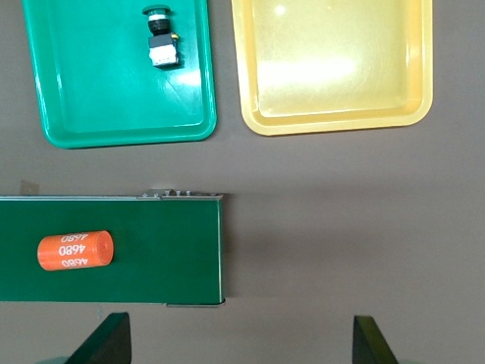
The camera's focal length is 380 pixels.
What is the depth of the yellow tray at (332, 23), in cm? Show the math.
Real size ≈ 26.6 cm
Opposite edges: (236, 42), (431, 42)
Size in pixels = 431 − 236 = 195 px
Depth = focal length × real size ÷ size in pixels = 380 × 26.6 ÷ 195 = 51.8 cm
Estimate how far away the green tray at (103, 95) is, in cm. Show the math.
Real size ≈ 25.4 cm
Opposite edges: (30, 50), (209, 36)
Size in pixels = √((209 − 30)² + (50 − 36)²) = 180 px
Depth = focal length × real size ÷ size in pixels = 380 × 25.4 ÷ 180 = 53.6 cm
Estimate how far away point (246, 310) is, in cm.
60.6
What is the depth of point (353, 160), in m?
0.562
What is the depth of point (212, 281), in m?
0.532
